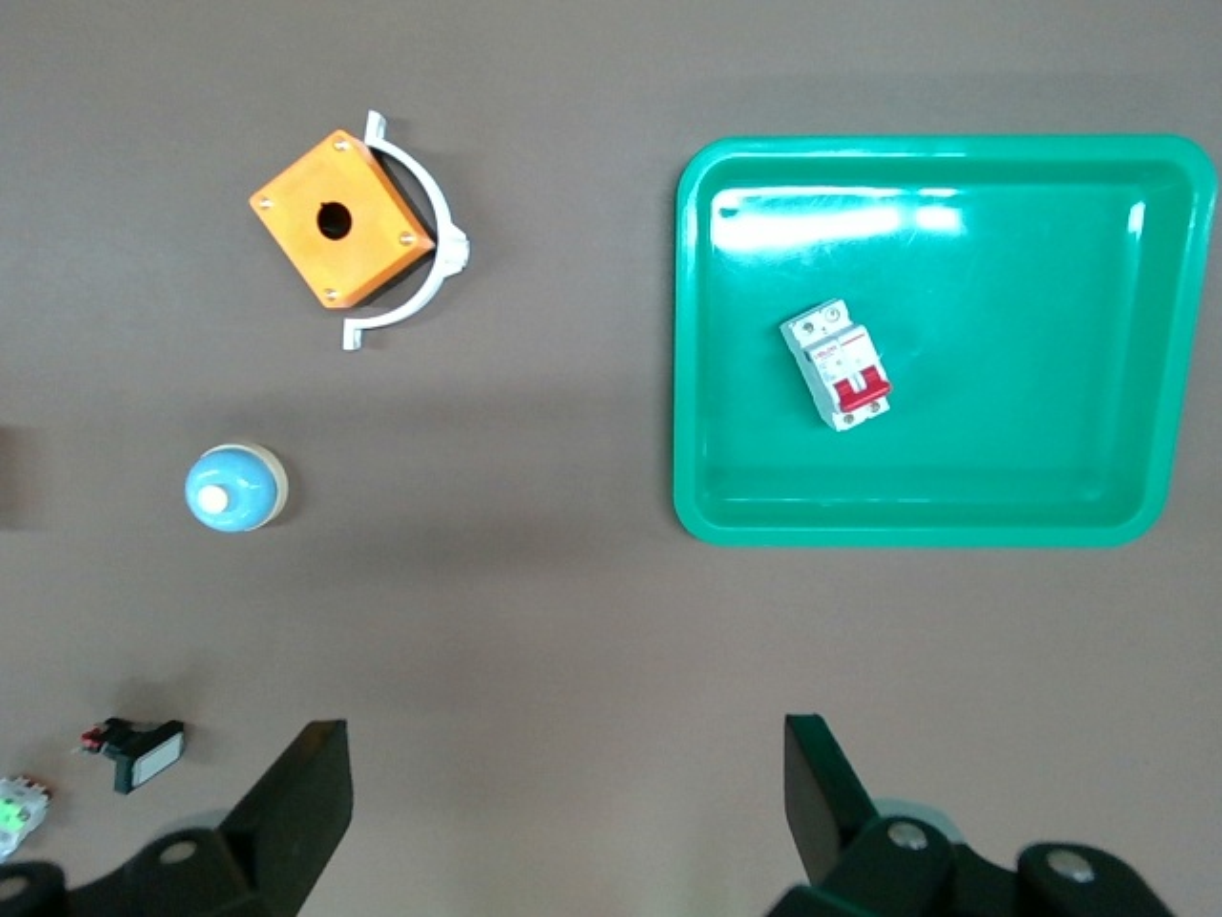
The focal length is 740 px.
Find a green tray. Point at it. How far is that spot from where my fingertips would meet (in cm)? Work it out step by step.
Where the fingertips would meet: pixel (566, 730), depth: about 16.4 cm
Green tray: pixel (1146, 516), depth: about 49.5 cm
Forward = object depth - fingertip depth = 49.5 - 16.4 = 33.1 cm
Right of the fingertips: about 37.0 cm
Down from the fingertips: about -2.2 cm
Distance = sqrt(forward^2 + right^2 + down^2) = sqrt(33.1^2 + 37.0^2 + (-2.2)^2) = 49.7 cm
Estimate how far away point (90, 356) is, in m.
0.515
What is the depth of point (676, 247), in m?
0.471
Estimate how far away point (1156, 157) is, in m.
0.451
